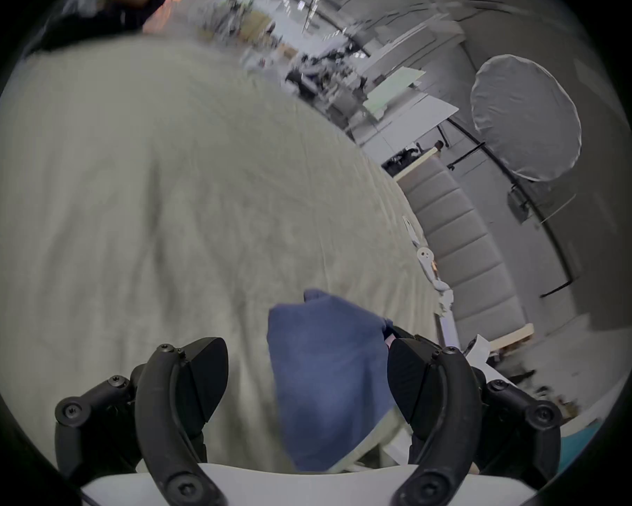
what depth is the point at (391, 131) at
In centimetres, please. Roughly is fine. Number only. 276
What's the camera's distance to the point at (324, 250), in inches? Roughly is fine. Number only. 11
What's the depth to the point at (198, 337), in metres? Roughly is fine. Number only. 0.12
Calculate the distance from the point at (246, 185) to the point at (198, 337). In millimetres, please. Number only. 186
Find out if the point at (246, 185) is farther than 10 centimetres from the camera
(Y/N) Y.
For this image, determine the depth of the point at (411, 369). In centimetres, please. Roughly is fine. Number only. 8
